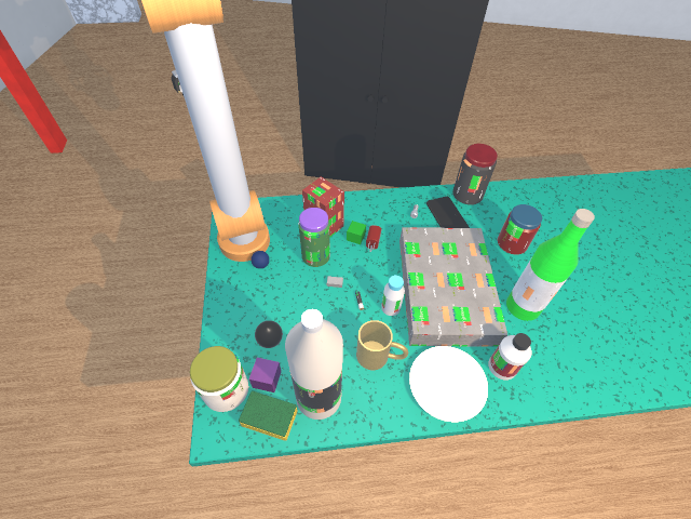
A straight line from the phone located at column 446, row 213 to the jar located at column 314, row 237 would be 39.1 cm long.
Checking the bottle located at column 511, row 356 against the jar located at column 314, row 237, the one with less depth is the bottle.
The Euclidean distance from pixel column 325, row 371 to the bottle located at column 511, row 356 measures 37.6 cm.
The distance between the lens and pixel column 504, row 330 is 87.6 cm.
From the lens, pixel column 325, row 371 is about 64.1 cm away.
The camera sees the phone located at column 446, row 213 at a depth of 113.0 cm.
